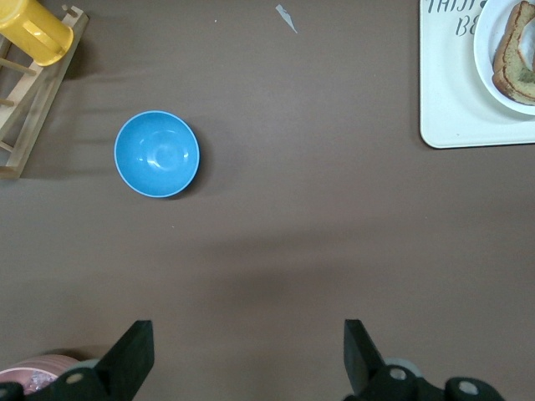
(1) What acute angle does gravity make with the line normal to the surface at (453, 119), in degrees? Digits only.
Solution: 1
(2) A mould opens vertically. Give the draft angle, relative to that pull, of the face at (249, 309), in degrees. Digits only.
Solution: 90
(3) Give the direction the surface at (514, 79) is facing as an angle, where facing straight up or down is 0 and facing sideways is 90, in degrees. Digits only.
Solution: 12
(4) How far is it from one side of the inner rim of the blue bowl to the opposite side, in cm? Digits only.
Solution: 12
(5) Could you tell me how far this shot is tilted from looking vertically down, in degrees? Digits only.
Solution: 6
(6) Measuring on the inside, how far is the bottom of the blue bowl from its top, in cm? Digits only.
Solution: 4
